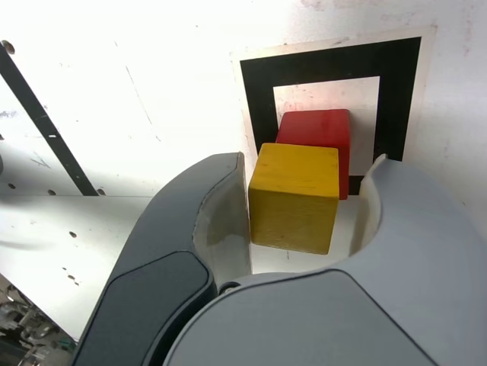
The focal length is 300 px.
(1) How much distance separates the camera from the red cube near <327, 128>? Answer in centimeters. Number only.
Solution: 16.9
